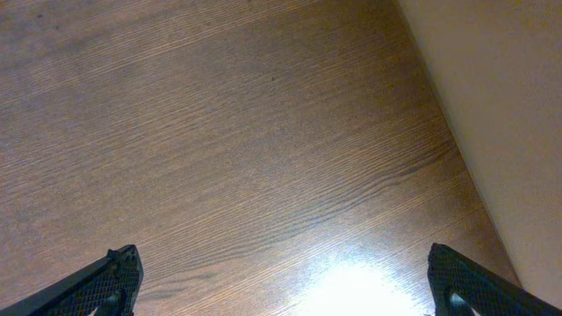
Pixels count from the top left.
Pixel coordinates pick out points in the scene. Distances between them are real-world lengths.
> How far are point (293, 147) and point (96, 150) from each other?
23.5cm
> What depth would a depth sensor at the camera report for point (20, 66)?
32.7cm
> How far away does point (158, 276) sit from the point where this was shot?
32.8cm
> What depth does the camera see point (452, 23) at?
33.4cm
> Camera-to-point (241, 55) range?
36.7cm
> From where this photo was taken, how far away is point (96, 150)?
33.1cm
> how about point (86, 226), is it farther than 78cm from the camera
no
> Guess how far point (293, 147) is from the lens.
36.6cm
